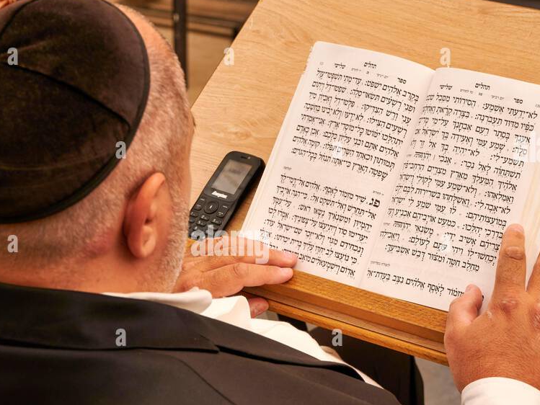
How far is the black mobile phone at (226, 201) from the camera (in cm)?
141.0
